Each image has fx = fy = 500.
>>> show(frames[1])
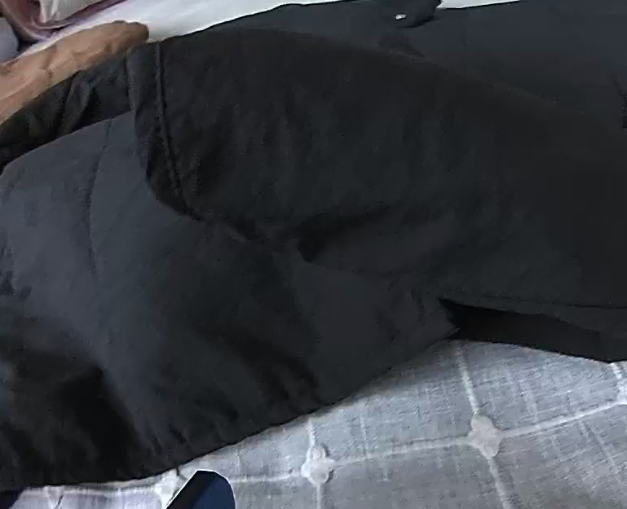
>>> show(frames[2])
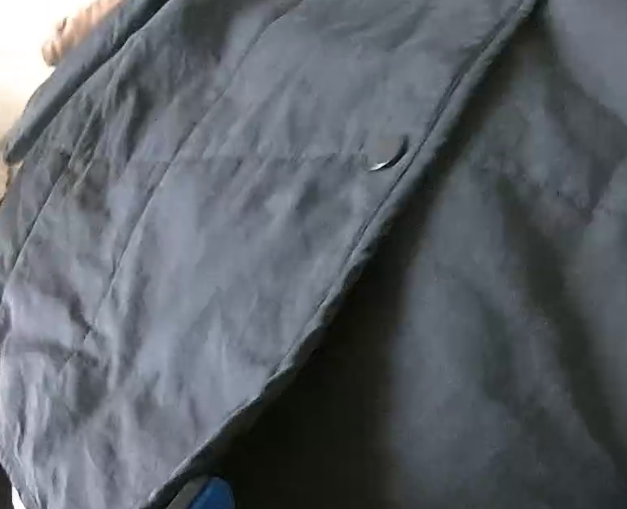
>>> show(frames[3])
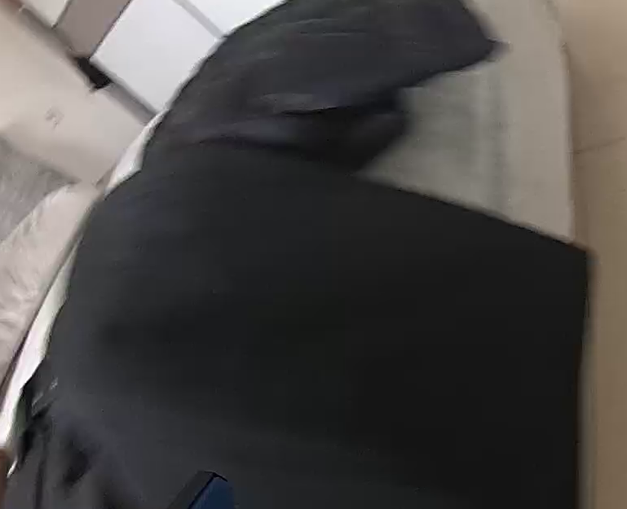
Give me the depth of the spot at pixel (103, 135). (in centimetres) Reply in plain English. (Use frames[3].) The estimated depth of the spot at pixel (103, 135) from the camera is 251.8 cm.
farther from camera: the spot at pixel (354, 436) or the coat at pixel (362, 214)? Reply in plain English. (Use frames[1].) When the spot at pixel (354, 436) and the coat at pixel (362, 214) are compared by camera distance, the farther is the spot at pixel (354, 436).
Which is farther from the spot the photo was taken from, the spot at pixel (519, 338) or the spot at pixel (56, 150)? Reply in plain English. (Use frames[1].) Comparing the spot at pixel (56, 150) and the spot at pixel (519, 338), the more distant object is the spot at pixel (56, 150).
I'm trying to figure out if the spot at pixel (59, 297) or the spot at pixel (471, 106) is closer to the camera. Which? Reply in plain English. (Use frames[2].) Of the two, the spot at pixel (59, 297) and the spot at pixel (471, 106), the one nearest the camera is the spot at pixel (471, 106).
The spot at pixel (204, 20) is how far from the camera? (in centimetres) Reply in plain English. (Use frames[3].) The spot at pixel (204, 20) appears at a camera distance of 216.9 cm.
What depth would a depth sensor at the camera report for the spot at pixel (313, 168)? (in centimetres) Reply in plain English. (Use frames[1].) As far as I can tell, the spot at pixel (313, 168) is 12.9 cm from the camera.
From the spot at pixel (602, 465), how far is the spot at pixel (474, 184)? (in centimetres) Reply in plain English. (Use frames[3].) Taking depth into account, the spot at pixel (602, 465) and the spot at pixel (474, 184) are 36.0 cm apart.
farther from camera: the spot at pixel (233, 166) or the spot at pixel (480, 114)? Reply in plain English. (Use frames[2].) Measured from the camera, the farther of the spot at pixel (233, 166) and the spot at pixel (480, 114) is the spot at pixel (233, 166).
